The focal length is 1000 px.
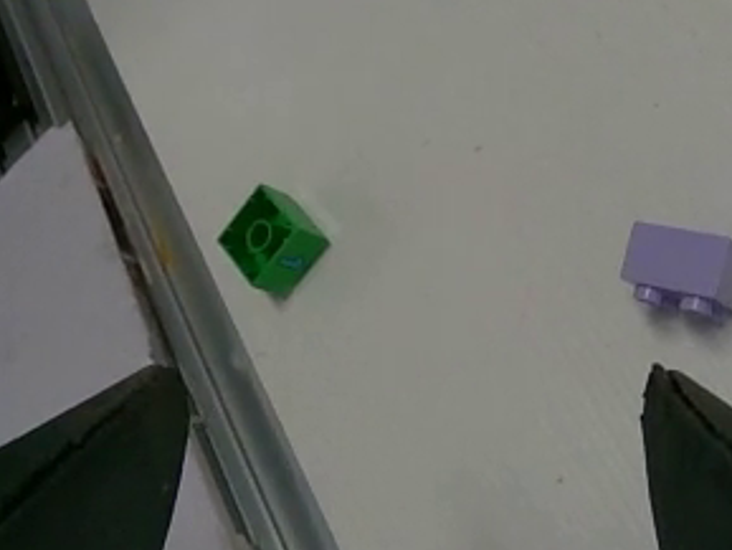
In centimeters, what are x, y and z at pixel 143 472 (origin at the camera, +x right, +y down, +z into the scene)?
(-2.9, 2.6, 13.2)

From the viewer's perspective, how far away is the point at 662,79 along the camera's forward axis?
1.125 ft

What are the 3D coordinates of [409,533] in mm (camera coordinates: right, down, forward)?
(16, 96, 367)

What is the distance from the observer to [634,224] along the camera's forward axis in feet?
1.006

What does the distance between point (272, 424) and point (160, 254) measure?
4.38 inches

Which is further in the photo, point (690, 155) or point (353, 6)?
point (353, 6)

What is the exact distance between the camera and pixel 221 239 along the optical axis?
42.2 centimetres

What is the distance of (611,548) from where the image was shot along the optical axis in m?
0.320

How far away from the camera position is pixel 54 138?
1.762 feet

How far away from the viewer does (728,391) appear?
1.011ft

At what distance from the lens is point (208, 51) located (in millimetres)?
485

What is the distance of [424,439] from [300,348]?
73 millimetres

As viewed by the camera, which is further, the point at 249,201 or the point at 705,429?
the point at 249,201

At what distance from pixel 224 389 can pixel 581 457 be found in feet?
0.561

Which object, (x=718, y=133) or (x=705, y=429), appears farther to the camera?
(x=718, y=133)

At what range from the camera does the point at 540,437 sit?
0.343m

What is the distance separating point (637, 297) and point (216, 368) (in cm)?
20.7

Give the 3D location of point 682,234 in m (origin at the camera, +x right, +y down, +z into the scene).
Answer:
(0.097, -0.012, 0.297)

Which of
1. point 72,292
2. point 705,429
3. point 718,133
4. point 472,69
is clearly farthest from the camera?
point 72,292

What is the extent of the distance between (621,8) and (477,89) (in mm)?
64

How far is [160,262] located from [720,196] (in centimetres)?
26.6

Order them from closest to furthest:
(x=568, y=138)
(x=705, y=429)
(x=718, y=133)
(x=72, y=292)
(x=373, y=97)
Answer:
1. (x=705, y=429)
2. (x=718, y=133)
3. (x=568, y=138)
4. (x=373, y=97)
5. (x=72, y=292)

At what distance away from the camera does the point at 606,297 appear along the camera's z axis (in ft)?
1.114
